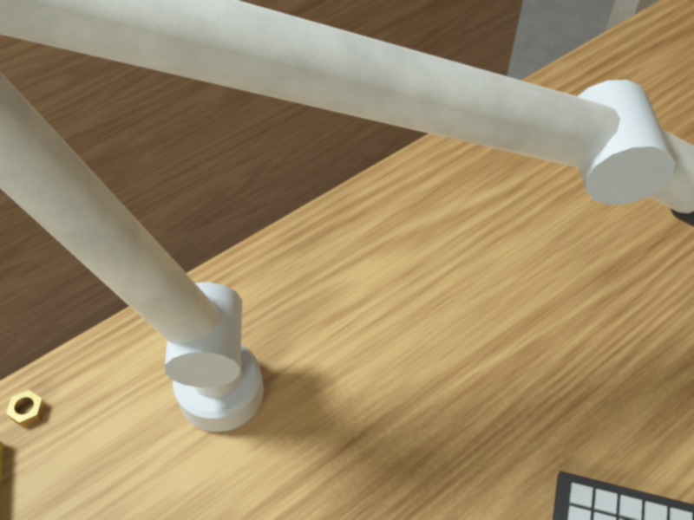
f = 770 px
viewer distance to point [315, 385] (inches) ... 27
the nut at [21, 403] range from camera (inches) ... 26
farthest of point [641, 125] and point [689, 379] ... point [689, 379]
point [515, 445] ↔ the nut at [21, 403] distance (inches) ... 17
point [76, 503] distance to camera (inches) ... 24
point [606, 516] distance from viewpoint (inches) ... 24
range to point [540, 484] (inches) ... 25
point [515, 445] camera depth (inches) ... 26
